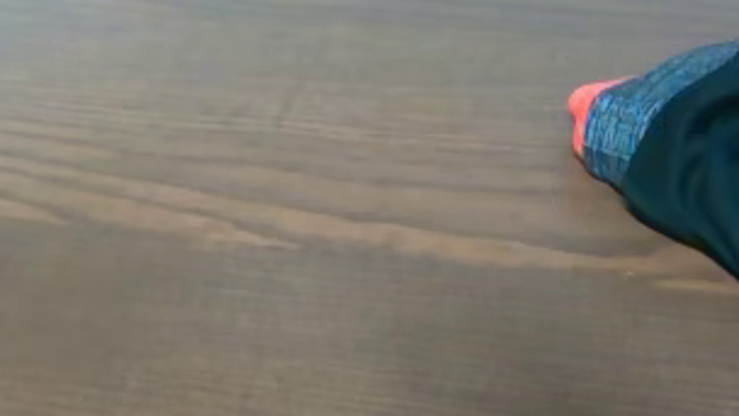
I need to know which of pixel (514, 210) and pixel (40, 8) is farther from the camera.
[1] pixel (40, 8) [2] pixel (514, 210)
[1] pixel (40, 8)
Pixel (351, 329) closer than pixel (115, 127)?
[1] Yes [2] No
[1] Yes
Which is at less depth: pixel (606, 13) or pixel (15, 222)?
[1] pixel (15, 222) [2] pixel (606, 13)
[1] pixel (15, 222)
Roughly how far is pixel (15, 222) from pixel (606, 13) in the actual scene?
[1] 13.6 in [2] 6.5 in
[1] 13.6 in
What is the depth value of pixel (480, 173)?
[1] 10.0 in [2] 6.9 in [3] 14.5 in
[3] 14.5 in
